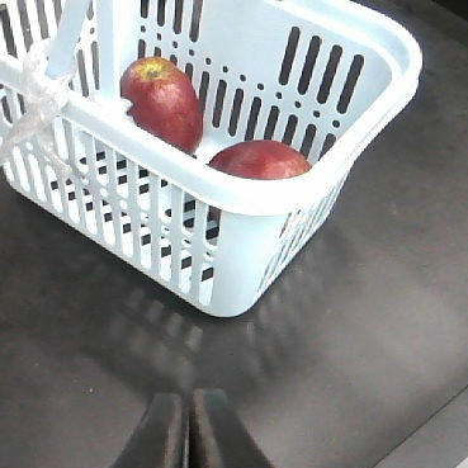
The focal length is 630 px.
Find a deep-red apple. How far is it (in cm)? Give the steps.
Position in the image: (258, 159)
Edges: (211, 159), (307, 159)
Size in the image = 307 - 211 = 96 px
Actual size ~ 7.0 cm
Distance from the camera = focal length * actual size / size in the image = 630 * 7.0 / 96 = 45.9 cm
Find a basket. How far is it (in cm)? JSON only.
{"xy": [195, 234], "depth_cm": 35.2}
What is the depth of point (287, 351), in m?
0.426
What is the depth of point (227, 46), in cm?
47.6
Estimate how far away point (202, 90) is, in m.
0.535
